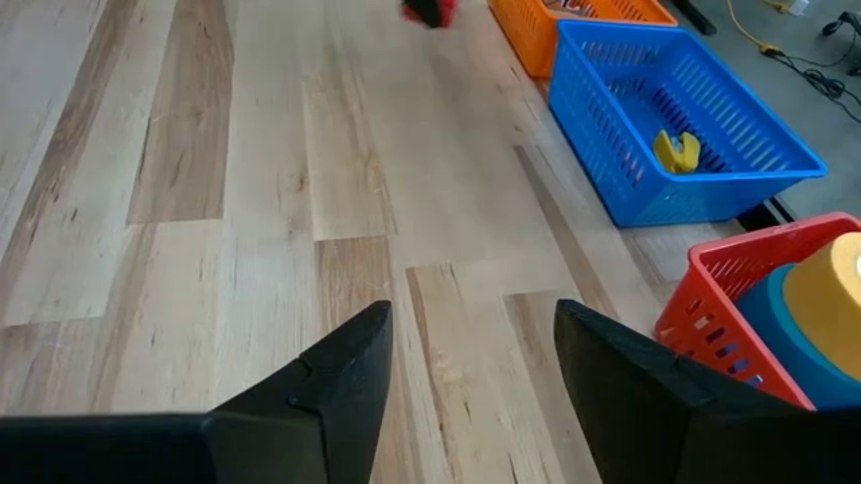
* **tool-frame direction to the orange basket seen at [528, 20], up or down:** Up
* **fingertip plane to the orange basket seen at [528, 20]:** 27.7 centimeters
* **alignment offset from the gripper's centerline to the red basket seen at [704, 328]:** Right: 10.4 centimeters; down: 4.5 centimeters
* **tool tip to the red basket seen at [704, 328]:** 13.2 centimeters
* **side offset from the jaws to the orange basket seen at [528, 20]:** Right: 5.7 centimeters
